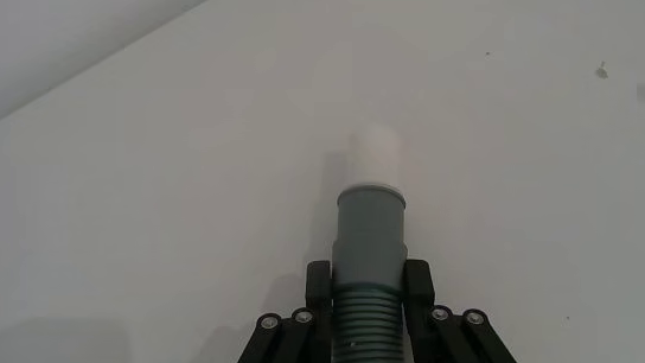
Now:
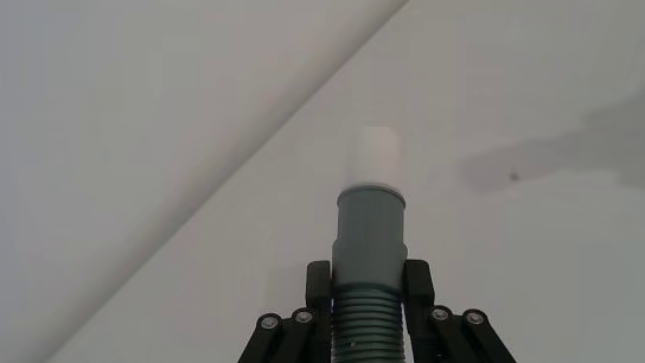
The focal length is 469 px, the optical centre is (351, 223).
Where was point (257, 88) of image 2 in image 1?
out of view
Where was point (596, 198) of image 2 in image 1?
out of view
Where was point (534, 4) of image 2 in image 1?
out of view
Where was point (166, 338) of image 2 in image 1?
[104, 165]
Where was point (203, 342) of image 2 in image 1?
[151, 181]
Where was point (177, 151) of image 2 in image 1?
out of view
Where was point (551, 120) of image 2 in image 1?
out of view
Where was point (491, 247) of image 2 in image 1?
[556, 153]
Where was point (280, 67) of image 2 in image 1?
out of view
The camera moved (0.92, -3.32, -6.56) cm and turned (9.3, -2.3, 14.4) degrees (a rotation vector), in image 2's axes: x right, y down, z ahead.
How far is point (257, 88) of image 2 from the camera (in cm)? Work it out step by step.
In image 1: out of view, so can't triangulate
Depth by eye ≈ 34.3 cm
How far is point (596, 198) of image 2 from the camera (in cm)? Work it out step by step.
In image 1: out of view, so can't triangulate
Depth by eye ≈ 26.4 cm
